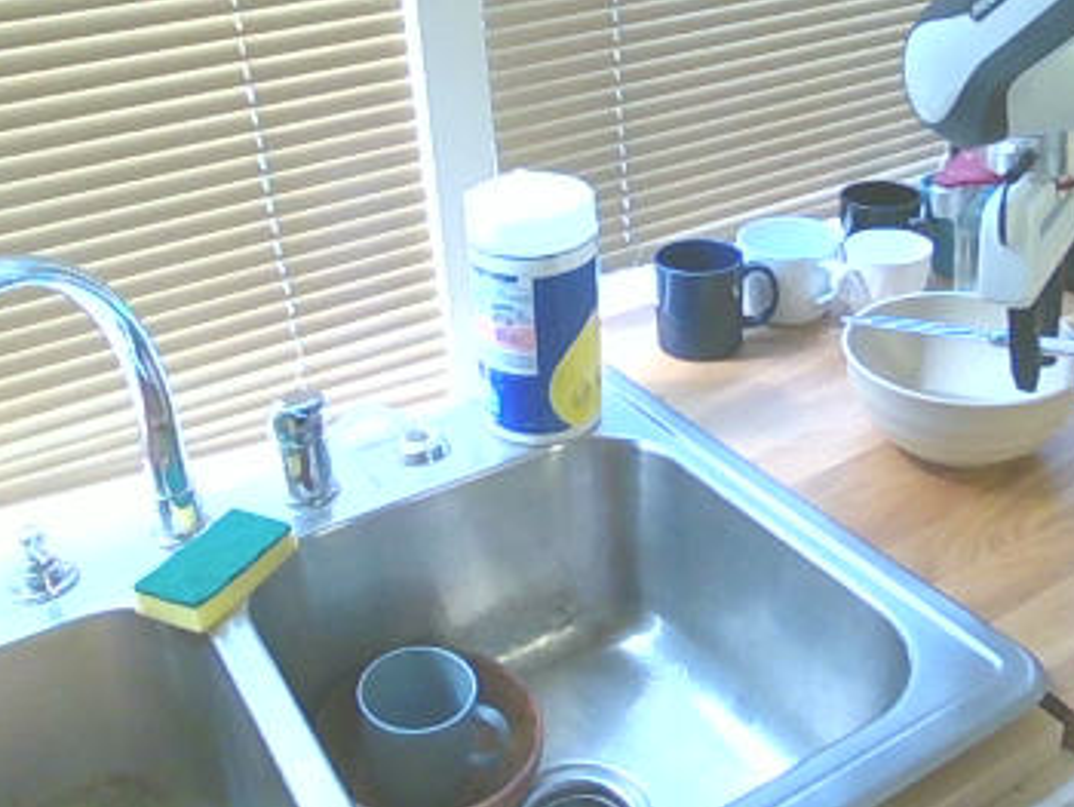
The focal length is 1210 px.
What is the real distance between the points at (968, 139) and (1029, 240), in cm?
11.7
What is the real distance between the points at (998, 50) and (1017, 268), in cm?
19.9
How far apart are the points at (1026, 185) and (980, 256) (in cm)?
6.3
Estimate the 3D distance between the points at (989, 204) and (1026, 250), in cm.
4.0
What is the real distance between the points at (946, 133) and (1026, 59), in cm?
9.1
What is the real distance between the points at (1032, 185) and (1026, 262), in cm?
6.1
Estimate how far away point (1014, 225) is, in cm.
82.2
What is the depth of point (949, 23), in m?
0.727
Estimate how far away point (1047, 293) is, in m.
0.950
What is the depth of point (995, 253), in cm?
83.2
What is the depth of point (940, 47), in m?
0.734
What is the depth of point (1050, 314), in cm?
95.5
